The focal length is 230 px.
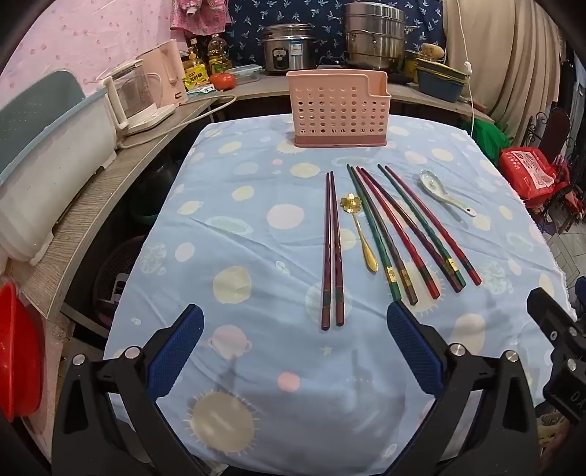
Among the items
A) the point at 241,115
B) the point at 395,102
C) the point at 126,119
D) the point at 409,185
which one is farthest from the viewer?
the point at 241,115

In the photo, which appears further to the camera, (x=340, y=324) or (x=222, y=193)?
(x=222, y=193)

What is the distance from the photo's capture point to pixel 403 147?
390 millimetres

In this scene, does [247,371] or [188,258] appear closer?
[247,371]

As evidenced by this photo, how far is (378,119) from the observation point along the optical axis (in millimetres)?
357

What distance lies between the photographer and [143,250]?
28.3 cm

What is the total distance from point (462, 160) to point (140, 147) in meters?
0.703

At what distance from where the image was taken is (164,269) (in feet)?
0.838

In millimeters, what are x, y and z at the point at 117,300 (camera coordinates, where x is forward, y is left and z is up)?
(439, 460, -165)

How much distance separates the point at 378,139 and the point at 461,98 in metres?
0.779

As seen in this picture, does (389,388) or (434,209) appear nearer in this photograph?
(389,388)

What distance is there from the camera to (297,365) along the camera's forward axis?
0.579 ft

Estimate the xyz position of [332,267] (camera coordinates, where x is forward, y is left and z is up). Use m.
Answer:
(0.238, -0.041, -0.031)

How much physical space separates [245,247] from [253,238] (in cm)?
1.6

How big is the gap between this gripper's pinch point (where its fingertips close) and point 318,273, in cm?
10.7

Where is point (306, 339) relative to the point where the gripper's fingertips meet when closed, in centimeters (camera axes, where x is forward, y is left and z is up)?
(6.0, -1.2, -5.8)

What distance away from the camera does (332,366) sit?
0.566ft

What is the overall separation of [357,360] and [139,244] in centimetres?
64.1

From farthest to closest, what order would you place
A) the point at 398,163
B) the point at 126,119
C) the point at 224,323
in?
the point at 126,119 > the point at 398,163 > the point at 224,323

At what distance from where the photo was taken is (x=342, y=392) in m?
0.156

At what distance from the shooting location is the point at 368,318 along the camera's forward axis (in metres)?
0.196

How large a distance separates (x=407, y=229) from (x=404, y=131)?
31.7 centimetres

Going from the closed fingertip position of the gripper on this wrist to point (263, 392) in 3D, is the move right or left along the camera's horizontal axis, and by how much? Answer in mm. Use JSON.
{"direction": "left", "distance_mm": 26}

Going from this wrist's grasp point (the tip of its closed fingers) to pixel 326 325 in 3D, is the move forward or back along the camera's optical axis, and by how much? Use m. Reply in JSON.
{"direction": "forward", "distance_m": 0.064}

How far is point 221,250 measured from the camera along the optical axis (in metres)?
0.266

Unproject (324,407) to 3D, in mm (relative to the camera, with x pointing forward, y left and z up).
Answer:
(149, -26, -143)

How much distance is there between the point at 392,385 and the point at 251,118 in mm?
635
